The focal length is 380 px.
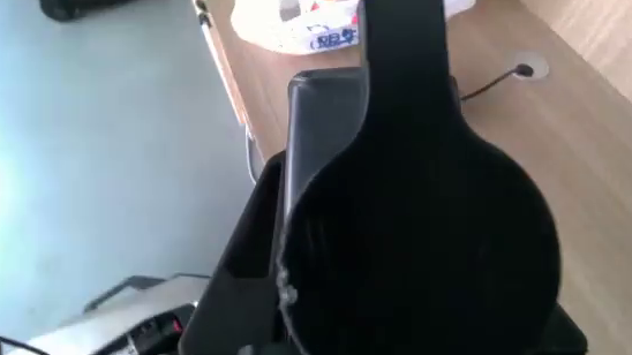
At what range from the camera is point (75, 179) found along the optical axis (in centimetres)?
135.5

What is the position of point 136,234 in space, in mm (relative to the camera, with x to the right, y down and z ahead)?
(-591, 189, 1234)

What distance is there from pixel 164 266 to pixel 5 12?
169.1 cm

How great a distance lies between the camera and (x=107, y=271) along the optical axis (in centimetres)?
117.5

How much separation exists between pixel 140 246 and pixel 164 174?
276 mm

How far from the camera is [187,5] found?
187.7 cm

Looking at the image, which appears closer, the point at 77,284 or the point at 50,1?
the point at 77,284

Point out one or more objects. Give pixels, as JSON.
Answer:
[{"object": "black container", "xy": [413, 252]}]

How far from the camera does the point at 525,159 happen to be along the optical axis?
0.469 m

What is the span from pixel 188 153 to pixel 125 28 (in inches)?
34.27

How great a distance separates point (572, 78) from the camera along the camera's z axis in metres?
0.543

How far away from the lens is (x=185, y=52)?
66.75 inches

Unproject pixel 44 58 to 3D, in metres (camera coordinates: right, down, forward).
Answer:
(-1.220, -0.537, 1.684)

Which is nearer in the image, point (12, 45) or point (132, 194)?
point (132, 194)

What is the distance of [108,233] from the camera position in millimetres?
1241

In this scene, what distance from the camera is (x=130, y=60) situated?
66.03 inches

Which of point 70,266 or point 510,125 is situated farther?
point 70,266

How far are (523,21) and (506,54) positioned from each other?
3.35 inches
